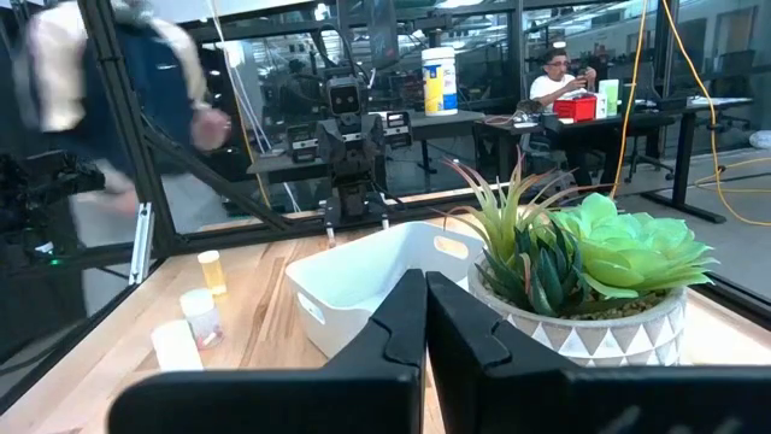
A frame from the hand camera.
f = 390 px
Q1. Quick one: lateral offset from the jaws to the basket at [343, 279]?
Options: 6.8 centimeters to the left | 6.8 centimeters to the right
A1. 6.8 centimeters to the left

Q2. Tell me the along-axis distance from the gripper's tips to the basket at [343, 279].
Options: 9.7 centimeters | 17.8 centimeters | 32.5 centimeters | 5.3 centimeters
A2. 32.5 centimeters

